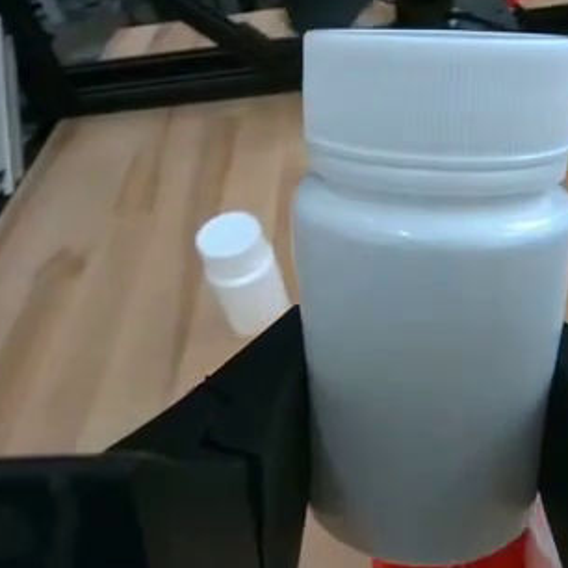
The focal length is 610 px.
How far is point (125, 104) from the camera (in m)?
0.572
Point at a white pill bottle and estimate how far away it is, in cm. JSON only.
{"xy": [440, 283], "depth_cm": 6.5}
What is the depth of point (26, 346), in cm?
38.1
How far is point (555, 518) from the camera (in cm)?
8.5
